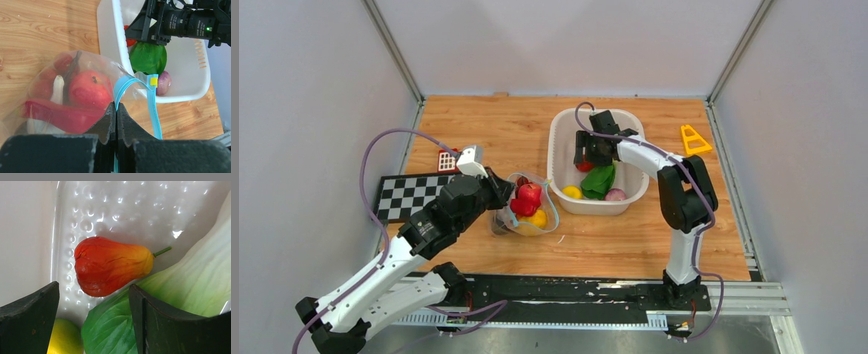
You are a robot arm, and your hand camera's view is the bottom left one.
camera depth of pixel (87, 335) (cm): 17
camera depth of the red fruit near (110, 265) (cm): 13
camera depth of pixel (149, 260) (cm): 15
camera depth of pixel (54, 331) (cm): 19
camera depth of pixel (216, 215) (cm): 15
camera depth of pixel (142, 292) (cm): 12
